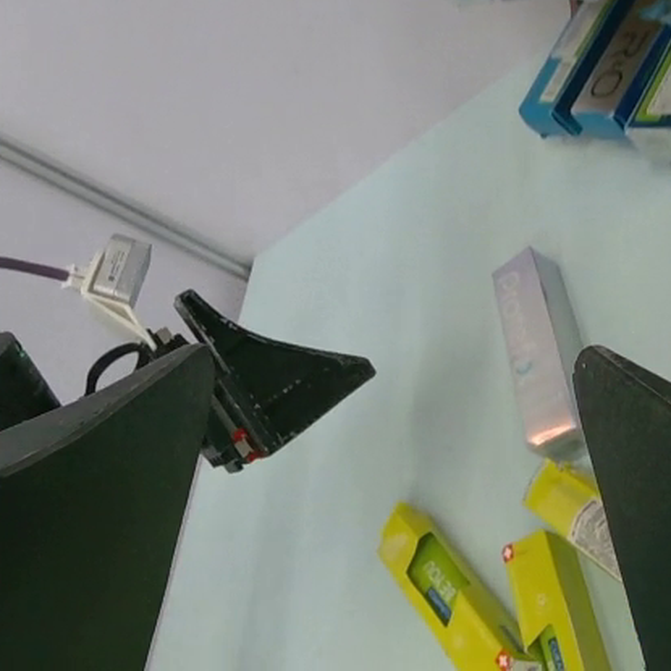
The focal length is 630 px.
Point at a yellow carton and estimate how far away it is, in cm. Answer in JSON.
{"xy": [548, 589], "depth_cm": 37.8}
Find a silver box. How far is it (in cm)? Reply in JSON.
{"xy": [539, 322], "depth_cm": 47.6}
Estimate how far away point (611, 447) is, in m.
0.12
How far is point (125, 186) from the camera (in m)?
0.97
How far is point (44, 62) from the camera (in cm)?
77.0
